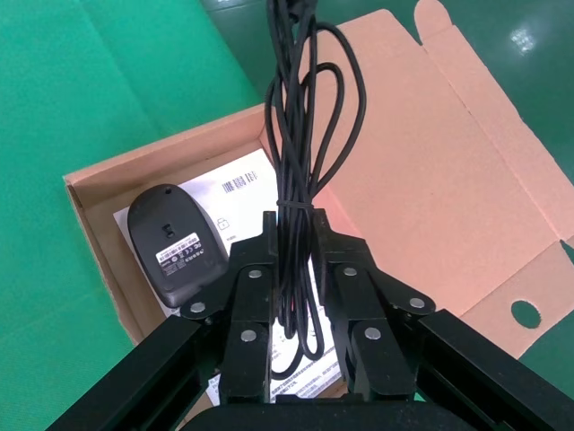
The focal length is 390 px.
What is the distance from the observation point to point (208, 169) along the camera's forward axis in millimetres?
360

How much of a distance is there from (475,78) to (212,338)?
431 mm

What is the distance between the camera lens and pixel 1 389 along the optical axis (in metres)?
0.257

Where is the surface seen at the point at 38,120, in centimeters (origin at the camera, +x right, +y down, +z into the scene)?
(-21.7, -8.2, 33.0)

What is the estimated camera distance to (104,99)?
35.6 centimetres

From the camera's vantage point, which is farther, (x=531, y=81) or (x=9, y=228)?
(x=531, y=81)

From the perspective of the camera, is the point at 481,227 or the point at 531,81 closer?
the point at 481,227

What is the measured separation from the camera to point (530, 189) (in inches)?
15.29

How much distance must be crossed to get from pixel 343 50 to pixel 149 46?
19.6 cm

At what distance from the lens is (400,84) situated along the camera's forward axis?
391 millimetres

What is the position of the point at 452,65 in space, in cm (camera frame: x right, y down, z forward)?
(17.5, -16.0, 42.3)

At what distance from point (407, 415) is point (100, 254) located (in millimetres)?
273

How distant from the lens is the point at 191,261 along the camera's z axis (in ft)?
0.928

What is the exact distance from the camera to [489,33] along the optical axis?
482 millimetres

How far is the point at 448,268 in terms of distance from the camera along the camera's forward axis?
0.333 m

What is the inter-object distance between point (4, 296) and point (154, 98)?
0.700 feet

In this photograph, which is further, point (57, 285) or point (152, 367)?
point (57, 285)

